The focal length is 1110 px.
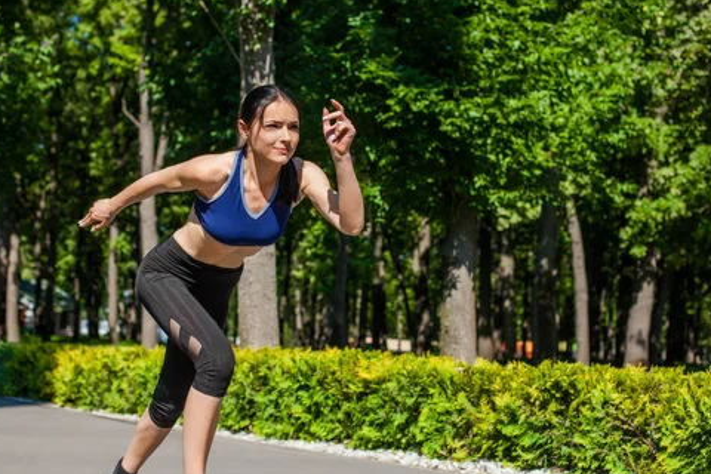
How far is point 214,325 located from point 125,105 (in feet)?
94.6

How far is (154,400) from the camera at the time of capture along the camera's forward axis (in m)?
5.18

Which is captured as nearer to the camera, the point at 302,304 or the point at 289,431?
the point at 289,431

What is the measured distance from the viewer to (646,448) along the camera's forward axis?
24.5 feet

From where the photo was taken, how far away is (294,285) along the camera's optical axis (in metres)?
48.4

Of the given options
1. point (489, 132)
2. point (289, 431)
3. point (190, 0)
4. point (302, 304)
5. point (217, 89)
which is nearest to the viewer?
point (289, 431)

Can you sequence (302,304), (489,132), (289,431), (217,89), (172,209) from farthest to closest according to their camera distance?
1. (302,304)
2. (172,209)
3. (217,89)
4. (489,132)
5. (289,431)

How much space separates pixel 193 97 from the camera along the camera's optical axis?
22926mm

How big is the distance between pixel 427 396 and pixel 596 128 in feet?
38.6

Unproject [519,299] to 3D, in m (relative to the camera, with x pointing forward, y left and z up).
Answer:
(54.92, -8.09, -3.11)

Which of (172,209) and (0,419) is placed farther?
(172,209)

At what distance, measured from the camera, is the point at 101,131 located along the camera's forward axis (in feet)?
132

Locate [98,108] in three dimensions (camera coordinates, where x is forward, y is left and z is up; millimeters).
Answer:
(38645, 9029, 4502)

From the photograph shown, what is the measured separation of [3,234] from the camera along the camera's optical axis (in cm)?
3366

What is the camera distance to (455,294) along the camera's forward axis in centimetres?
1644

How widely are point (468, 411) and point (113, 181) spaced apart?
2958cm

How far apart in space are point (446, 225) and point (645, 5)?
26.6 feet

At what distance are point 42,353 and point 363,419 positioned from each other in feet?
22.4

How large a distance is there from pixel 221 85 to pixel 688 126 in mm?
10619

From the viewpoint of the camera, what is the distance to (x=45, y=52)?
24.1 meters

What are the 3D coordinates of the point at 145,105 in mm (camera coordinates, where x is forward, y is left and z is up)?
(26075, 4964, 3105)

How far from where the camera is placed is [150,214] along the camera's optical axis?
992 inches

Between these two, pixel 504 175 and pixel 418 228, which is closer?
pixel 504 175
